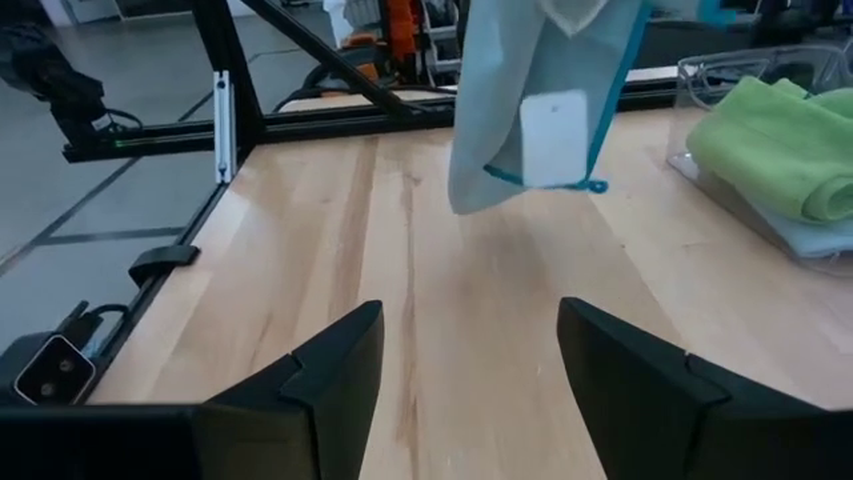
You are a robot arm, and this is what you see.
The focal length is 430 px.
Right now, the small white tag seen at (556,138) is two hundred nineteen millimetres from the gripper tips.
